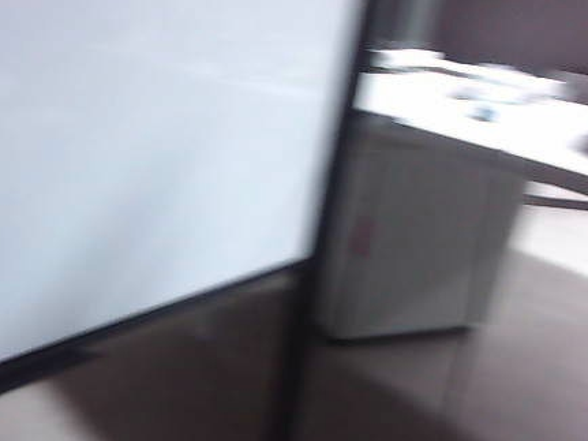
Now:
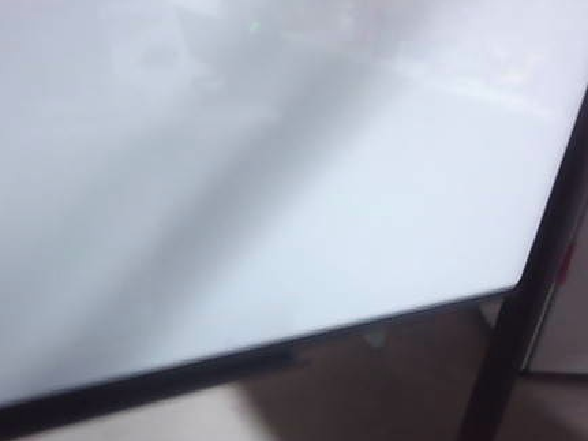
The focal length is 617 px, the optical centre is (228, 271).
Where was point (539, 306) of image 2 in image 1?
[325, 274]
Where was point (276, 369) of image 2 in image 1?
[70, 365]
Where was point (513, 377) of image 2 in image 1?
[312, 343]
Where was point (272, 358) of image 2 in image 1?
[65, 354]
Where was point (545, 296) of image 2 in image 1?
[329, 265]
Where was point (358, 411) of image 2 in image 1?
[192, 400]
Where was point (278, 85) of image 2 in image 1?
[25, 65]
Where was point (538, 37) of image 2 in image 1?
[287, 20]
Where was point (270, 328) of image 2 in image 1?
[59, 323]
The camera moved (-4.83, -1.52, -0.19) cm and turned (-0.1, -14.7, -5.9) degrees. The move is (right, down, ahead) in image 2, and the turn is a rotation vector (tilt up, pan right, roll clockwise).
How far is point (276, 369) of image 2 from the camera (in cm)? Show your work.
Match in image 1: (70, 365)
Lens distortion: small
Without the rotation = (70, 365) rotated by (0.1, 14.7, 5.9) degrees = (223, 353)
Parallax in x = 223 − 276 = -53 px
Pixels from centre = 223 − 228 = -5 px
Depth = (focal length × move right − pixels from centre × move ahead) ÷ parallax = (617 × (-4.83) − (-5) × (-0.19)) ÷ (-53) = (-2980.11 − 0.95) ÷ (-53) = -2981.06 ÷ (-53) = 56.2 cm
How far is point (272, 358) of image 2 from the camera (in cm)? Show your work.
Match in image 1: (65, 354)
Lens distortion: small
Without the rotation = (65, 354) rotated by (0.1, 14.7, 5.9) degrees = (219, 341)
Parallax in x = 219 − 272 = -53 px
Pixels from centre = 219 − 228 = -9 px
Depth = (focal length × move right − pixels from centre × move ahead) ÷ parallax = (617 × (-4.83) − (-9) × (-0.19)) ÷ (-53) = (-2980.11 − 1.71) ÷ (-53) = -2981.82 ÷ (-53) = 56.3 cm
